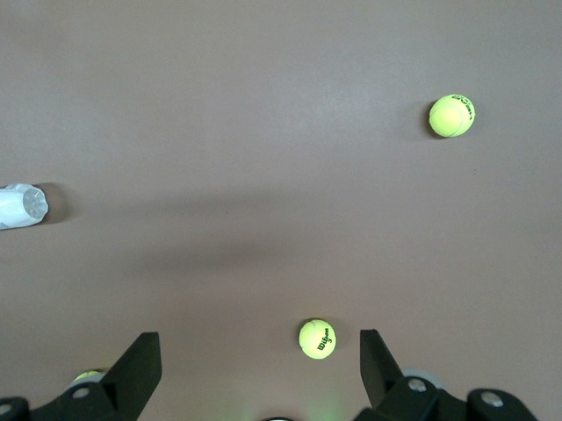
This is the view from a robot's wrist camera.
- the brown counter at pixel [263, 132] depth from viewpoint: 59.4 centimetres
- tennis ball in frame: yes
